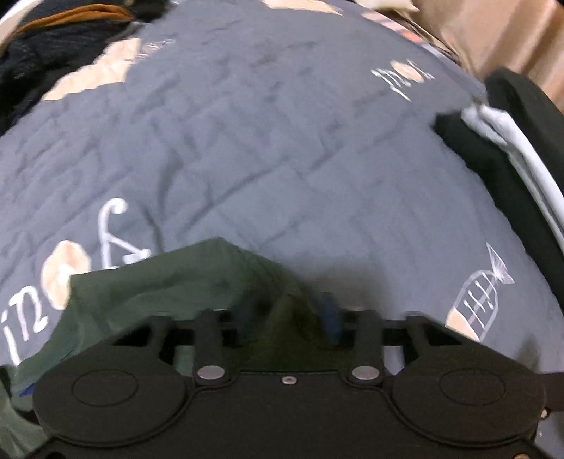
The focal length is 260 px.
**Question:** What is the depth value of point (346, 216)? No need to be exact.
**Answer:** In camera coordinates, point (346, 216) has a depth of 0.21 metres.

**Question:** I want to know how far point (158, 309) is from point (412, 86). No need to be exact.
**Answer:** The Euclidean distance from point (158, 309) to point (412, 86) measures 0.43 metres.

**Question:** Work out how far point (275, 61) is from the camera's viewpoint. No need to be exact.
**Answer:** The photo places point (275, 61) at a depth of 0.31 metres.

